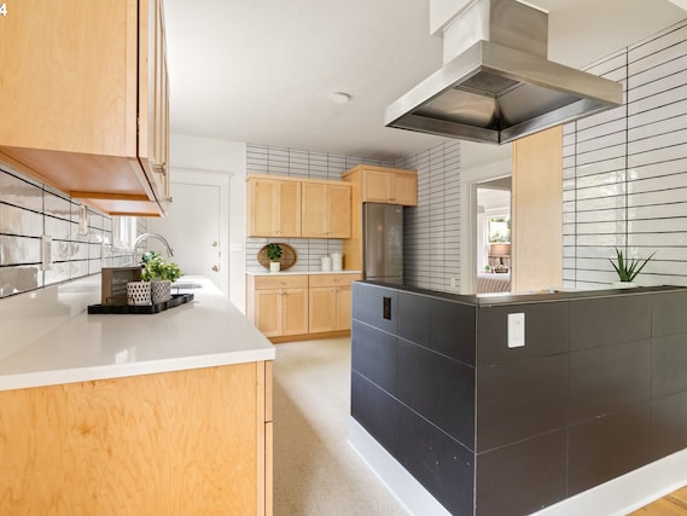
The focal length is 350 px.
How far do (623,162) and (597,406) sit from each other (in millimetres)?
1423

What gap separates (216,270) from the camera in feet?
15.0

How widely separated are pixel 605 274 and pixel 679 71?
3.63 feet

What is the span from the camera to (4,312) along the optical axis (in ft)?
2.76

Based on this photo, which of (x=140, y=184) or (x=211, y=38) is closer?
(x=140, y=184)

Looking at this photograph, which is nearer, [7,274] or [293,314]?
[7,274]

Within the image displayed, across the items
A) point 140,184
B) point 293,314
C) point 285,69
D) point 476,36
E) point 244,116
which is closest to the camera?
point 140,184

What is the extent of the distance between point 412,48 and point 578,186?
56.7 inches

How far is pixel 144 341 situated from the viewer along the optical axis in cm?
101

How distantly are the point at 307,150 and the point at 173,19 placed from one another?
282 cm

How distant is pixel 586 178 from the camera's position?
7.31 ft

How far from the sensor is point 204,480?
89 cm

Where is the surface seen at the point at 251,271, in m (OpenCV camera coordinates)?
(-1.22, 0.17, 4.64)

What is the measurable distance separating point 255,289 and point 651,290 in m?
3.56

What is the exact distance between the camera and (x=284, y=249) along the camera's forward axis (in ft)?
15.9

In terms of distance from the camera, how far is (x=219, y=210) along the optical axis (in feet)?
14.9

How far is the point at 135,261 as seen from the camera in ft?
9.63

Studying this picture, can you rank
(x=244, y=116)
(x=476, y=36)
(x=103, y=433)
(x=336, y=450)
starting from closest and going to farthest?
(x=103, y=433) → (x=476, y=36) → (x=336, y=450) → (x=244, y=116)

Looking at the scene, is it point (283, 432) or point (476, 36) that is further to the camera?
point (283, 432)

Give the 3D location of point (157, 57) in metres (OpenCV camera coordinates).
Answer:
(-0.61, -0.66, 1.15)

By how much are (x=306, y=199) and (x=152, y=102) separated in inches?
141

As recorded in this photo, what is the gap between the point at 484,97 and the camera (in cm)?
166

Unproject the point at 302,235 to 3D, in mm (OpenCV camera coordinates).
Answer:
(-542, -302, 4597)
